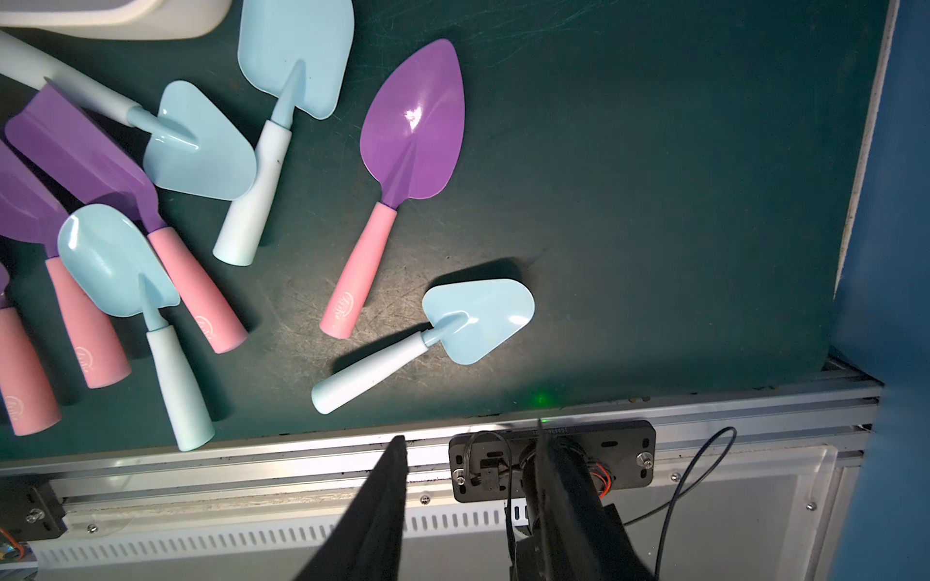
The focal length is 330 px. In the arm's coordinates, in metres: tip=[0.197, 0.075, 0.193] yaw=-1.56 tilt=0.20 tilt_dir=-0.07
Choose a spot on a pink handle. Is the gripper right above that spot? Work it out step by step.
Pink handle: pixel (340, 317)
Going straight down, the gripper lands at: (463, 282)
Offset right in the picture ≈ -0.093 m
Offset up in the picture ≈ -0.019 m
Picture right, in the arm's axes = (cos(yaw), sin(yaw)) = (cos(-1.56), sin(-1.56)) = (0.011, -1.000)
Picture up, in the arm's axes = (-sin(yaw), cos(yaw)) = (1.000, 0.011)
Move = offset right × picture right + offset up × picture up = -0.093 × (0.011, -1.000) + (-0.019) × (1.000, 0.011) = (-0.020, 0.093) m
New position = tip + move = (0.197, 0.075) + (-0.020, 0.093) = (0.177, 0.168) m
Distance to move = √((-0.020)² + 0.093²) = 0.095 m
Lined up (within 0.02 m)? 0.095 ≥ 0.02, so no
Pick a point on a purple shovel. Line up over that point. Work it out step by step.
Purple shovel: pixel (414, 119)
Going straight down, the gripper lands at: (463, 282)
Offset right in the picture ≈ -0.037 m
Offset up in the picture ≈ 0.114 m
Picture right, in the arm's axes = (cos(yaw), sin(yaw)) = (cos(-1.56), sin(-1.56)) = (0.011, -1.000)
Picture up, in the arm's axes = (-sin(yaw), cos(yaw)) = (1.000, 0.011)
Move = offset right × picture right + offset up × picture up = -0.037 × (0.011, -1.000) + 0.114 × (1.000, 0.011) = (0.114, 0.038) m
New position = tip + move = (0.197, 0.075) + (0.114, 0.038) = (0.311, 0.113) m
Distance to move = √(0.114² + 0.038²) = 0.120 m
Lined up before the move (within 0.02 m)? 0.120 ≥ 0.02, so no
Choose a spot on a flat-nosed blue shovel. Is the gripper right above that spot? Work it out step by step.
Flat-nosed blue shovel: pixel (476, 311)
Going straight down, the gripper lands at: (463, 282)
Offset right in the picture ≈ 0.011 m
Offset up in the picture ≈ -0.023 m
Picture right, in the arm's axes = (cos(yaw), sin(yaw)) = (cos(-1.56), sin(-1.56)) = (0.011, -1.000)
Picture up, in the arm's axes = (-sin(yaw), cos(yaw)) = (1.000, 0.011)
Move = offset right × picture right + offset up × picture up = 0.011 × (0.011, -1.000) + (-0.023) × (1.000, 0.011) = (-0.023, -0.011) m
New position = tip + move = (0.197, 0.075) + (-0.023, -0.011) = (0.174, 0.064) m
Distance to move = √((-0.023)² + (-0.011)²) = 0.025 m
Lined up (within 0.02 m)? 0.025 ≥ 0.02, so no
